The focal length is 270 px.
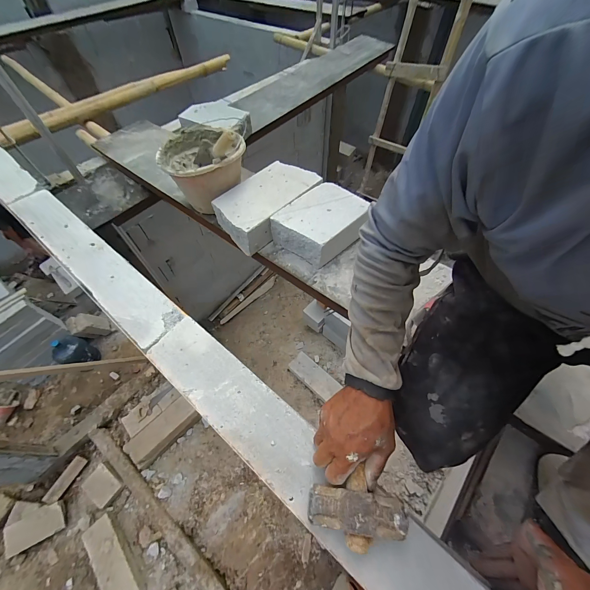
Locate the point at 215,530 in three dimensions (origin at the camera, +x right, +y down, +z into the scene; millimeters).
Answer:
(-617, 1821, 2108)

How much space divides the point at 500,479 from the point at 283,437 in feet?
1.706

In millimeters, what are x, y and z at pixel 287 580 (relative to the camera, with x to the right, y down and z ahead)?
(-55, 2038, 1945)

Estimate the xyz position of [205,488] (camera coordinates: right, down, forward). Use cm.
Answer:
(-72.6, 158.0, 222.5)

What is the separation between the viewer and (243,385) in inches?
16.80

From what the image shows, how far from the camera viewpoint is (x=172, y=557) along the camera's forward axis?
80.12 inches

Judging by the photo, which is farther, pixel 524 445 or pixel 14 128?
pixel 14 128

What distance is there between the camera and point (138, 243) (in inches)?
73.76

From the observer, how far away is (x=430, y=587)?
0.991 feet

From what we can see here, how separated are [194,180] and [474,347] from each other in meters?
0.852

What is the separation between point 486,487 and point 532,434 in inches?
6.16

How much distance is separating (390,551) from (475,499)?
371 mm

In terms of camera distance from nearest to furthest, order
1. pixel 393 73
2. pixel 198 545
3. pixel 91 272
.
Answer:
1. pixel 91 272
2. pixel 393 73
3. pixel 198 545

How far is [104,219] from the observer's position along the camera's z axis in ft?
3.722

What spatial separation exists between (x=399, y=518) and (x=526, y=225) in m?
0.320

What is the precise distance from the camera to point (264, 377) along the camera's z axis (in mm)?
2589

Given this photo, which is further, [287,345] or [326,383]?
[287,345]

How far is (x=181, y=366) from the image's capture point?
0.447 metres

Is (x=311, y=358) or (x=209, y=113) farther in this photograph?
(x=311, y=358)

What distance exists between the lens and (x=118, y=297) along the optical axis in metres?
0.525

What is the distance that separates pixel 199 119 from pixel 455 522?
178.1cm

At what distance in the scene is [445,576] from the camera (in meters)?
0.307

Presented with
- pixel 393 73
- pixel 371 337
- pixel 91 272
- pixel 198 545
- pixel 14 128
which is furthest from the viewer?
pixel 198 545
